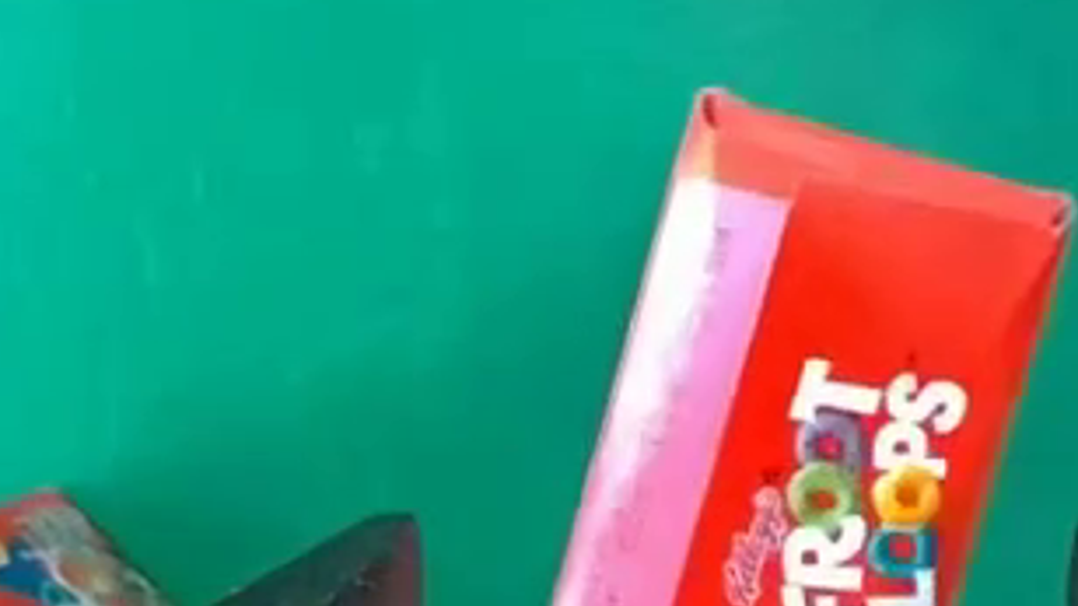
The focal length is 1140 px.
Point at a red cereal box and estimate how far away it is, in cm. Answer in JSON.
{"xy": [852, 271], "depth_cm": 11.9}
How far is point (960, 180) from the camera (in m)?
0.119
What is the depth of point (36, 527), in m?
0.233
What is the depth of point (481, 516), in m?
0.246
